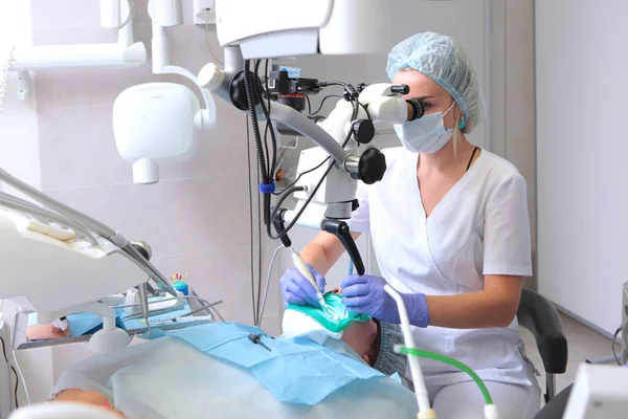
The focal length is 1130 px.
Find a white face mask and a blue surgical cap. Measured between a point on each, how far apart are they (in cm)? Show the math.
White face mask: pixel (425, 133), depth ≈ 244.2 cm
Blue surgical cap: pixel (442, 70), depth ≈ 244.3 cm
Difference across the image ≈ 14.1 cm
Depth difference = 244.3 - 244.2 = 0.1 cm
Total distance = sqrt(difference across the image^2 + depth difference^2) = sqrt(14.1^2 + 0.1^2) = 14.1 cm
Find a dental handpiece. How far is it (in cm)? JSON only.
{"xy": [308, 276], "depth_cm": 222.6}
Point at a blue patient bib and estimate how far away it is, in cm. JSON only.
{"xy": [279, 362], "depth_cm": 194.5}
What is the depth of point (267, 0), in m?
1.722
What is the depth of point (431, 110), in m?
2.474
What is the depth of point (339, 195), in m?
1.993
